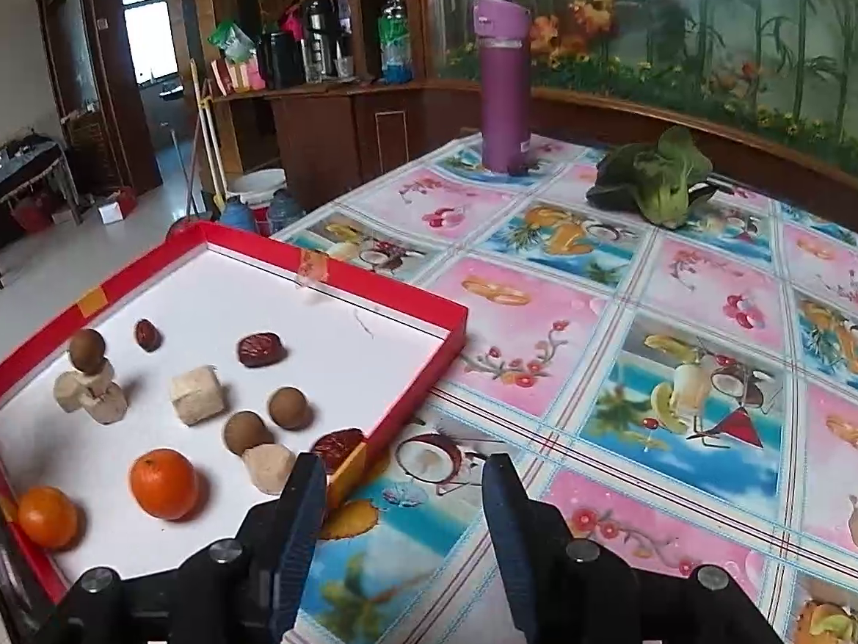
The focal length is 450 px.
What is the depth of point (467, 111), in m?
1.309
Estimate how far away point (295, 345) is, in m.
0.281
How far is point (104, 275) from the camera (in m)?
2.063
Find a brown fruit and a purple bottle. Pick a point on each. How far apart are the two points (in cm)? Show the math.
Brown fruit: pixel (288, 408), depth ≈ 21.9 cm
Purple bottle: pixel (500, 23), depth ≈ 40.4 cm
Gap in the image plane ≈ 42.7 cm
Depth gap = 40.4 − 21.9 = 18.5 cm
Total distance = √(gap in the image plane² + depth gap²) = √(42.7² + 18.5²) = 46.5 cm
